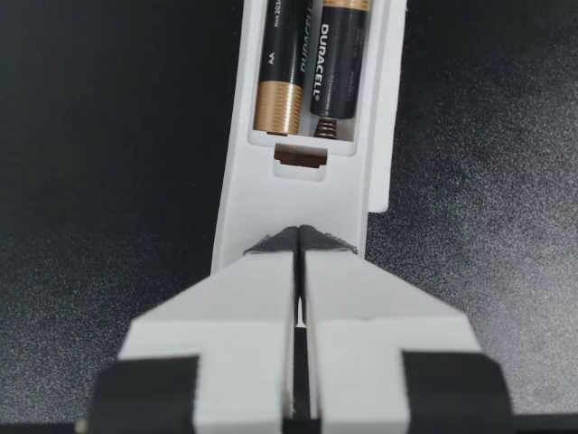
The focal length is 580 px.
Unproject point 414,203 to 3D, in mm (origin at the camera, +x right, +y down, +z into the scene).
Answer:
(37, -3, 200)

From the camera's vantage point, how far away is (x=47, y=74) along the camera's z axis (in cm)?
19.7

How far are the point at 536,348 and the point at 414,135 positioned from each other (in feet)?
0.280

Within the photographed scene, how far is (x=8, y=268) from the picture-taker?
19.6 cm

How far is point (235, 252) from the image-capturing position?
0.522 feet

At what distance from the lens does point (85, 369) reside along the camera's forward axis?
0.196 m

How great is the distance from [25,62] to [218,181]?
77 millimetres

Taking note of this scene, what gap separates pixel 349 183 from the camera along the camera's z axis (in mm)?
172

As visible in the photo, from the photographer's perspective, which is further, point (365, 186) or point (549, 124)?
point (549, 124)

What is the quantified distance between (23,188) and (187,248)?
59 mm

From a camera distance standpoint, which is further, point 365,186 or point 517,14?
point 517,14

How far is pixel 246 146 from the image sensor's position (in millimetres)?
170

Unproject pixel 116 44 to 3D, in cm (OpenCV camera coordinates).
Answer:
(-6.5, -5.8, 19.7)

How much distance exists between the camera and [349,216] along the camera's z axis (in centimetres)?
17.0

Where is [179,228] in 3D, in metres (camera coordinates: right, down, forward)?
(-0.044, 0.005, 0.197)

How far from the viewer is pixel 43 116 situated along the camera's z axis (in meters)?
0.197

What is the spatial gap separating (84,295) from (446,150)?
134mm

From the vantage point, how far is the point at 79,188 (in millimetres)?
197

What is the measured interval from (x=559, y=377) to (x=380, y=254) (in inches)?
2.96

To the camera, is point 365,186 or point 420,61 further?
point 420,61

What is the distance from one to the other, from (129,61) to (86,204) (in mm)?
51
